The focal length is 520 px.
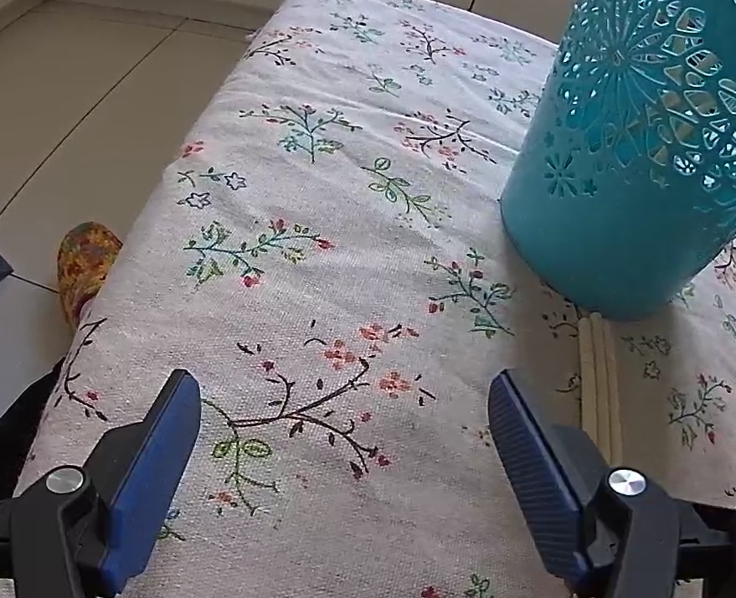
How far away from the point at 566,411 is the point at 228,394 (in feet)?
0.386

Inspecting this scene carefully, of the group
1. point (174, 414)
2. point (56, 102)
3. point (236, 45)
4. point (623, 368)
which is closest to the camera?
point (174, 414)

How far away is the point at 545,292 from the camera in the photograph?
0.211m

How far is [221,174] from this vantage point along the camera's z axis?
0.658ft

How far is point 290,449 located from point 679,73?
16.4 centimetres

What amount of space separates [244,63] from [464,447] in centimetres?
22.8

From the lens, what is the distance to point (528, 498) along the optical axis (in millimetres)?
91

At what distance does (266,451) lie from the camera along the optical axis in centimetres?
14.0

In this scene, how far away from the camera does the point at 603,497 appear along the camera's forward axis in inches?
2.97

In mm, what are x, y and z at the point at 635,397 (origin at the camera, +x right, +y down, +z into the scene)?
(109, 42, 188)

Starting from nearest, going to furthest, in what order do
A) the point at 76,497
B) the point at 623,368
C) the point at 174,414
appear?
the point at 76,497
the point at 174,414
the point at 623,368

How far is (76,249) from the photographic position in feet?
1.890

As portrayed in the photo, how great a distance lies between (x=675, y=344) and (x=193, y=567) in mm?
217

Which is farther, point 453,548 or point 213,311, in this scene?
point 213,311

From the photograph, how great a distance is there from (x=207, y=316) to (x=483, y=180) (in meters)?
0.153

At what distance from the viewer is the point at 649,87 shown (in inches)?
5.47

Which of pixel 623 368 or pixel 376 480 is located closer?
pixel 376 480

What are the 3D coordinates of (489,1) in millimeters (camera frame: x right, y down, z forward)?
(279, -649, 980)

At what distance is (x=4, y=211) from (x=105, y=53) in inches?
20.39

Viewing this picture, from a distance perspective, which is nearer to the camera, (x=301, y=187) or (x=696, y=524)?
(x=696, y=524)

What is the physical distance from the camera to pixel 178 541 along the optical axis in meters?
0.117

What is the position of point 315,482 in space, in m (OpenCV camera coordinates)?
(-0.014, 0.052, 0.139)

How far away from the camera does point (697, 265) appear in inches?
7.13
